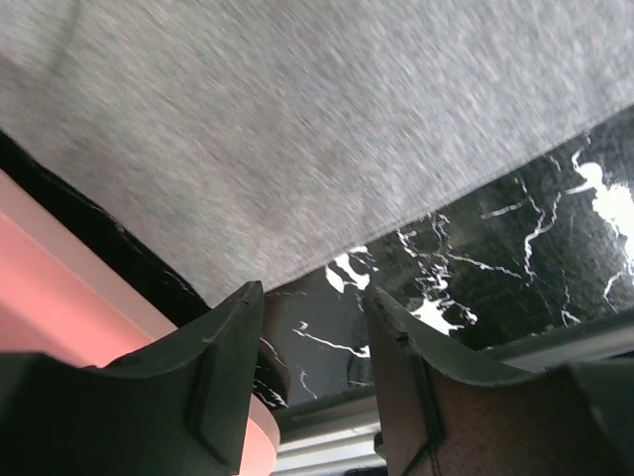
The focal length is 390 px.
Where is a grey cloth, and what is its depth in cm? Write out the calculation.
Position in the image: (259, 136)
Endpoints: (30, 152), (540, 152)
Apparent size = 540 - 30 = 510 px
Actual size ≈ 21.0 cm
Distance = focal length * actual size / apparent size = 390 * 21.0 / 510 = 16.1 cm
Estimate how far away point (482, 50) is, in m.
0.121
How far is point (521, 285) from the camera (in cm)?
17.8
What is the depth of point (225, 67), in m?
0.136
